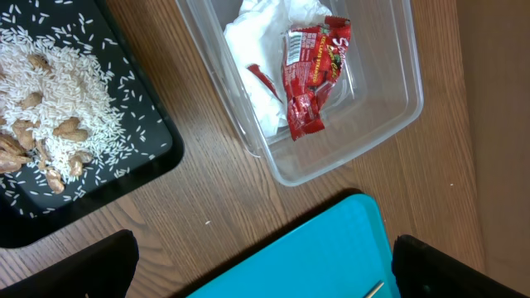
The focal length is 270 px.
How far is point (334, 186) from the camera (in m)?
0.402
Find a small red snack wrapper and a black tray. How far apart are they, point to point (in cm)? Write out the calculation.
Small red snack wrapper: pixel (317, 44), depth ≈ 26.7 cm
Black tray: pixel (48, 212), depth ≈ 27.3 cm
Gap in the image plane ≈ 32.3 cm
Depth gap = 27.3 - 26.7 = 0.6 cm
Distance = √(gap in the image plane² + depth gap²) = √(32.3² + 0.6²) = 32.3 cm
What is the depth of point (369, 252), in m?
0.456
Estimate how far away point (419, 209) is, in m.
0.482
